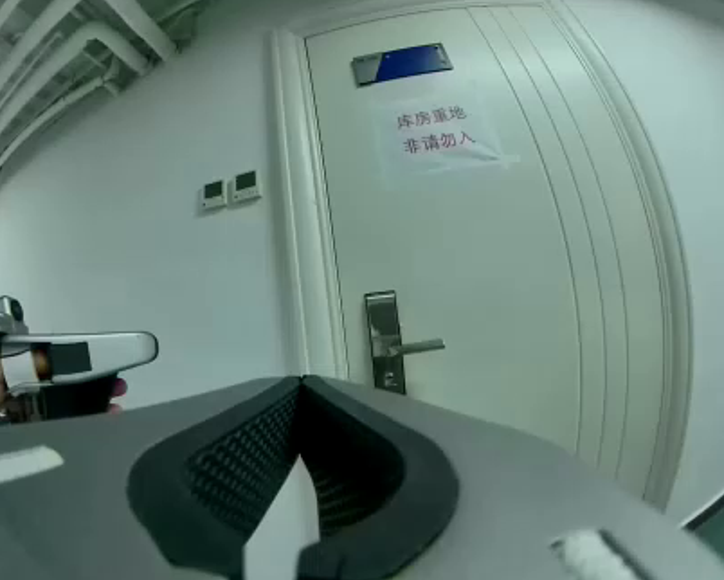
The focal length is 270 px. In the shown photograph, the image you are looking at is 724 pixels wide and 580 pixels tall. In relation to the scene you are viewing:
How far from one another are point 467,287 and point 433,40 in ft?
2.364

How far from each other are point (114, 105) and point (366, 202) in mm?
1324

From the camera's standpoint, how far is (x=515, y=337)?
61.9 cm

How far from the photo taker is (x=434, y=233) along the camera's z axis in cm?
63.8

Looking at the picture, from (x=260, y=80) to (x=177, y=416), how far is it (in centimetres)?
97.0

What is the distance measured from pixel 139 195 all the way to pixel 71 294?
0.598m

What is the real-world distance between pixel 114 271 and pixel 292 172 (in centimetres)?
77.4

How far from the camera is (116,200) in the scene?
0.741 metres

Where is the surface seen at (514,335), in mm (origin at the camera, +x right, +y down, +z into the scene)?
(351, 111, 619)

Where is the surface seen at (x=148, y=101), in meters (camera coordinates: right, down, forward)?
(-0.856, -0.766, 0.728)

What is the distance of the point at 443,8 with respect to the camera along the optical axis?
2.001 feet

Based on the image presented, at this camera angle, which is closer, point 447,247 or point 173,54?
point 447,247

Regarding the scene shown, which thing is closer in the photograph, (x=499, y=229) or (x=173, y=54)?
(x=499, y=229)

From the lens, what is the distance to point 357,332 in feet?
2.160

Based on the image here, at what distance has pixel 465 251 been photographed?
631 millimetres

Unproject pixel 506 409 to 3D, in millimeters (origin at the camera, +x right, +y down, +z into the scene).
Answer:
(346, 285, 620)

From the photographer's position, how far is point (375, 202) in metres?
0.652

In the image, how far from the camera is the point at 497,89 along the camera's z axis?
60.8 centimetres

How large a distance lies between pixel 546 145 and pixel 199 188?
0.995 meters

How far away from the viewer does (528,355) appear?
61.6 centimetres

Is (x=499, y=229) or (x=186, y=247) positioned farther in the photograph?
(x=186, y=247)
